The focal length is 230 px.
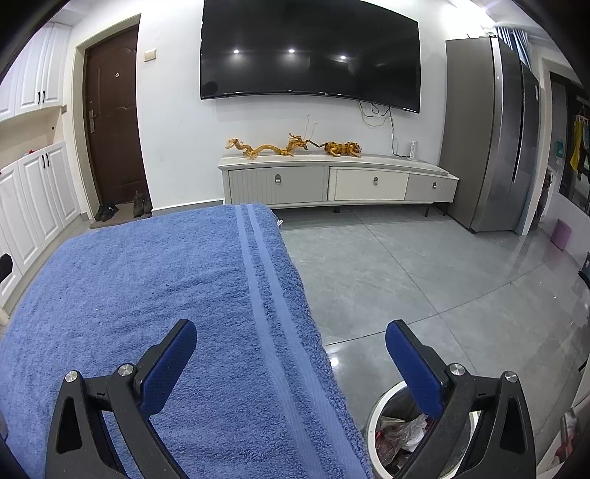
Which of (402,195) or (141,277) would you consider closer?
(141,277)

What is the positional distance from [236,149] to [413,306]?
134.6cm

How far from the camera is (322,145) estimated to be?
4.467ft

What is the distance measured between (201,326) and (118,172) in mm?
2407

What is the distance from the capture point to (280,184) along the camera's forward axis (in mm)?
1267

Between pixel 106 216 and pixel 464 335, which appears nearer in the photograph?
pixel 464 335

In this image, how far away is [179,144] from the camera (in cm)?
125.3

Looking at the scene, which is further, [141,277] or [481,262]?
[481,262]

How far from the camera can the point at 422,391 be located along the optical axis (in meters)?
0.066

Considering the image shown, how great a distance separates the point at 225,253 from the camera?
34.2 cm

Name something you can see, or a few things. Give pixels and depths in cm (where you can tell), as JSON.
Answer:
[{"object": "grey fridge", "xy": [494, 136]}, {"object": "low TV cabinet", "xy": [332, 181], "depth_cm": 131.9}, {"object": "large TV", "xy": [309, 51]}, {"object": "white-rimmed trash bin", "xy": [372, 416], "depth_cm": 30.3}]

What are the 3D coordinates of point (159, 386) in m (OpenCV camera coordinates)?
(-0.050, 0.050, 0.065)

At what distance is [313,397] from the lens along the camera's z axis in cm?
16.9

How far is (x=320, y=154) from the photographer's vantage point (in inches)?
53.64

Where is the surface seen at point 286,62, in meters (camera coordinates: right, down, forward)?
(-0.032, -1.185, 1.006)

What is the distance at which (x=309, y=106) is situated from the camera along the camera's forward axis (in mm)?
1266

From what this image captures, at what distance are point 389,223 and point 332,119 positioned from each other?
2.725 ft

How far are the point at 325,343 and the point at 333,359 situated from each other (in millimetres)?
66
